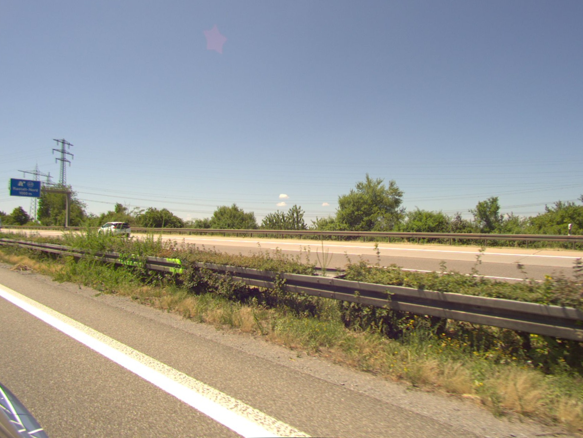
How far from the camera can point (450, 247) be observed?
2005 centimetres

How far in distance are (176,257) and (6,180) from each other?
6865 cm

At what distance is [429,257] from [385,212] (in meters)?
15.3

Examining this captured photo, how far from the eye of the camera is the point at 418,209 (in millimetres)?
27115

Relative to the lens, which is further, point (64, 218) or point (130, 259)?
point (64, 218)

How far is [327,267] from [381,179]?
20.4 m

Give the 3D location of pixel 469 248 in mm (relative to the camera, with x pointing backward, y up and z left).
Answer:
(-19414, -1530, -9535)

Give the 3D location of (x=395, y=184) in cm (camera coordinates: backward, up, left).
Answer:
(-3024, 278, -869)

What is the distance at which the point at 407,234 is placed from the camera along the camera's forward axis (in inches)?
920

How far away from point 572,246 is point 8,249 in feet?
95.0

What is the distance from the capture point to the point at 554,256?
49.3ft

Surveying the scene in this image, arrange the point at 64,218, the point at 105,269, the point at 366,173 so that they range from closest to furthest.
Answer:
the point at 105,269 → the point at 366,173 → the point at 64,218

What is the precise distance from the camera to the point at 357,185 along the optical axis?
32.3 metres

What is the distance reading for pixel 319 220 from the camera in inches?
1308

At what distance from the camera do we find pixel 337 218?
32.0 meters

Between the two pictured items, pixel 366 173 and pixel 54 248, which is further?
pixel 366 173

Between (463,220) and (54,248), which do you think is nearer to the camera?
(54,248)

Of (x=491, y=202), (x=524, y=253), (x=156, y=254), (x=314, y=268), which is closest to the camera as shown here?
(x=156, y=254)

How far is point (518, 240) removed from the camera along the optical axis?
21406 mm

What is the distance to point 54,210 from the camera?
7732 centimetres

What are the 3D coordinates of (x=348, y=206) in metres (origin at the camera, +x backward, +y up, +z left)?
(-31.54, 1.11, -4.97)

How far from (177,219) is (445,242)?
4018 centimetres

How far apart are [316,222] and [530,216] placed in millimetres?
20956
